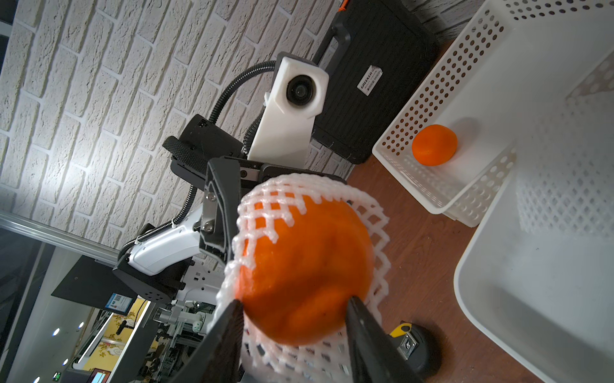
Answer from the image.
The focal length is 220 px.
How far does the orange at column 436, row 141 lie from the point of view of this shot?
39.9 centimeters.
To get my fingers lined up with the orange at column 436, row 141, which way and how far do I move sideways?
Right: 25.6 centimeters.
